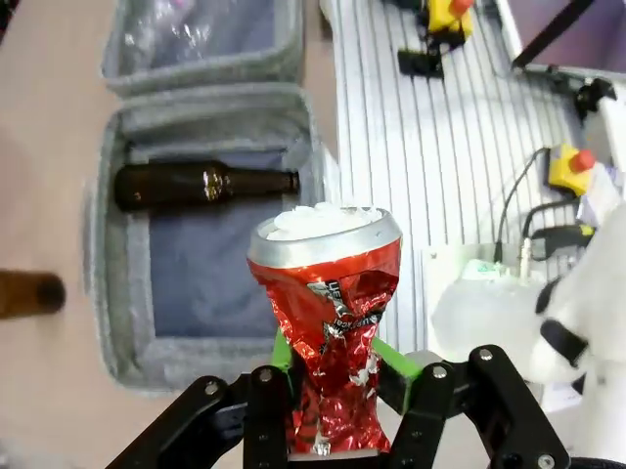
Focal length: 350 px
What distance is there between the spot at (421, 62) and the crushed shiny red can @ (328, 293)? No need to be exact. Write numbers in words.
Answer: Twenty-three inches
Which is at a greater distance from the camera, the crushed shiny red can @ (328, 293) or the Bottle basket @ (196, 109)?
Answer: The Bottle basket
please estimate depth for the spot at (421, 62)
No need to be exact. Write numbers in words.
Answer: Twenty-two inches
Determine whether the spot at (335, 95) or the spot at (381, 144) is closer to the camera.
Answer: The spot at (335, 95)
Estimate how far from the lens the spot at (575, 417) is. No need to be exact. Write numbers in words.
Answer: Nineteen inches
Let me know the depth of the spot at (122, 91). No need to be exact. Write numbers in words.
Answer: Twelve inches
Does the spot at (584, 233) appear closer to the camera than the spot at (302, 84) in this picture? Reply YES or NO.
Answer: NO
